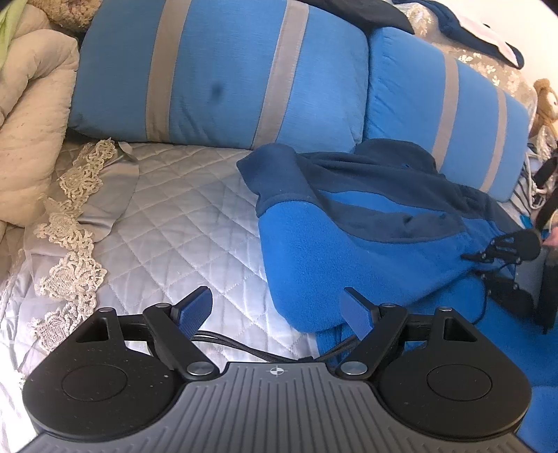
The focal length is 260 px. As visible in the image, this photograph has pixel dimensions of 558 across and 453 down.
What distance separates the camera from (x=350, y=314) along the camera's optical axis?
11.6 cm

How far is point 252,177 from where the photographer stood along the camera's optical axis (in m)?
0.263

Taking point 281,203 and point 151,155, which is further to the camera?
point 151,155

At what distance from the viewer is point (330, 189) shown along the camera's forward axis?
1.194 ft

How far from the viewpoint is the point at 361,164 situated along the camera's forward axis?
0.395 metres

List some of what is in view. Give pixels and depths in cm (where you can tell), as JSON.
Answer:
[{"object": "beige quilt", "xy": [31, 122]}, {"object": "blue fleece garment", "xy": [352, 251]}, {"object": "plush toy", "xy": [546, 101]}, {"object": "quilted grey bedspread", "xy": [181, 237], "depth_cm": 27.7}]

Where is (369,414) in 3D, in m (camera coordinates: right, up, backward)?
(0.020, -0.040, -0.042)

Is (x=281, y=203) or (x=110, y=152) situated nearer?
(x=281, y=203)

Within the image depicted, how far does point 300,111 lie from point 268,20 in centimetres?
16.7

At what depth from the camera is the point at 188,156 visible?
39.0cm

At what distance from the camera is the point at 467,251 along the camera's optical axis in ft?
1.029

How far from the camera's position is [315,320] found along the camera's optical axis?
20.2cm

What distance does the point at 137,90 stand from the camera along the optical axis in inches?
11.85

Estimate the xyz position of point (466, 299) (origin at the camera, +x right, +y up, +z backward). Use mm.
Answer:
(247, -89, -260)

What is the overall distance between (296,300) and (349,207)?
0.161m

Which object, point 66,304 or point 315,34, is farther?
point 315,34

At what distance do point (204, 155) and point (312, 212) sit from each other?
0.835 ft

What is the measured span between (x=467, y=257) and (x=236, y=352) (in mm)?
329
